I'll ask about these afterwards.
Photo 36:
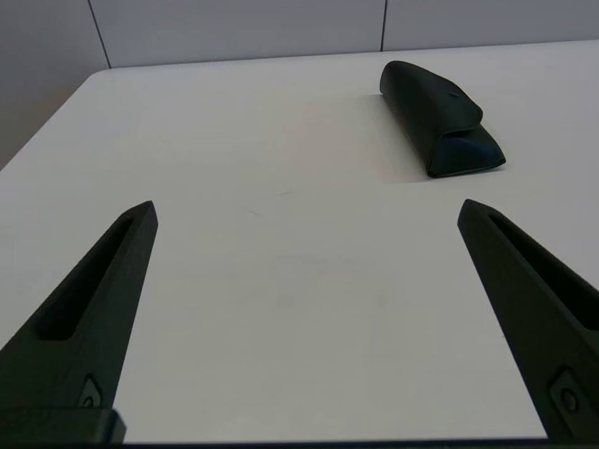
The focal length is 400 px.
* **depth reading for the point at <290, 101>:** 0.477 meters.
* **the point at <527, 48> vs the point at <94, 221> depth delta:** 0.262 meters.
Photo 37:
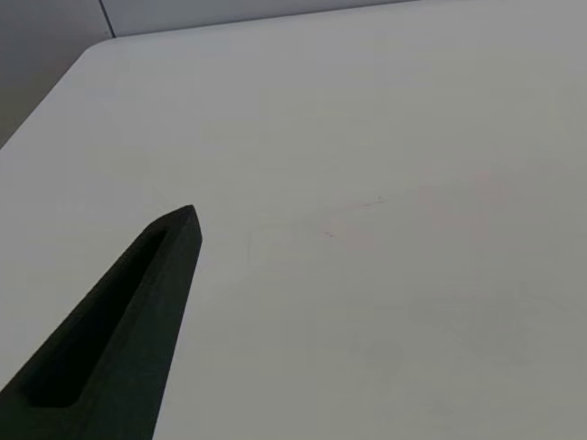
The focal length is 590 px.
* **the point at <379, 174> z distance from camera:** 0.358 meters.
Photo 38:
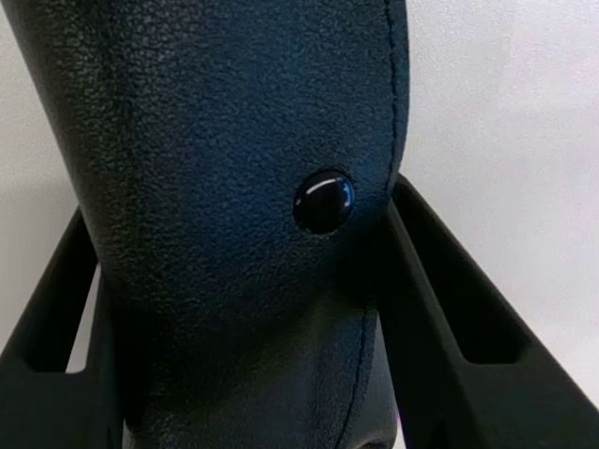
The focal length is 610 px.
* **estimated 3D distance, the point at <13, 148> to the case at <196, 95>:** 0.060 meters.
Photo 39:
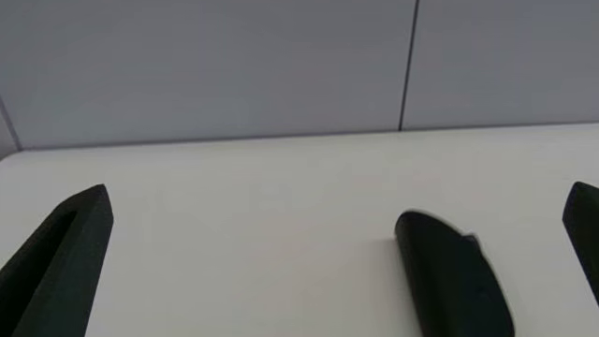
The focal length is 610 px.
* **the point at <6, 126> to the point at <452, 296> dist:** 0.473 meters.
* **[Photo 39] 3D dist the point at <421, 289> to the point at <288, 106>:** 0.254 meters.
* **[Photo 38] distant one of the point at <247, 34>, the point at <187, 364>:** The point at <187, 364>.
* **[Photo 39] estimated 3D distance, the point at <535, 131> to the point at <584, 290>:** 0.214 meters.
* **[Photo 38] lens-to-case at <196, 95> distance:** 0.086 meters.
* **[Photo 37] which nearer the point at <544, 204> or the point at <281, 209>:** The point at <544, 204>.
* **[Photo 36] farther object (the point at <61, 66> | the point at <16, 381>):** The point at <61, 66>.
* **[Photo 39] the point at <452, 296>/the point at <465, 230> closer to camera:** The point at <452, 296>.
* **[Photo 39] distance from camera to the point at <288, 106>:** 0.631 meters.
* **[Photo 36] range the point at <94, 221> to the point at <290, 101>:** 0.264 meters.
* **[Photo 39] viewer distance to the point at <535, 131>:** 0.652 meters.
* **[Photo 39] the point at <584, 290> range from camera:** 0.492 meters.
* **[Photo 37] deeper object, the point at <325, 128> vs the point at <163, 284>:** The point at <325, 128>.
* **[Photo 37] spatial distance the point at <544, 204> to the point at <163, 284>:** 0.258 meters.
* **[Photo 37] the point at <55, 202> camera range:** 0.405 meters.
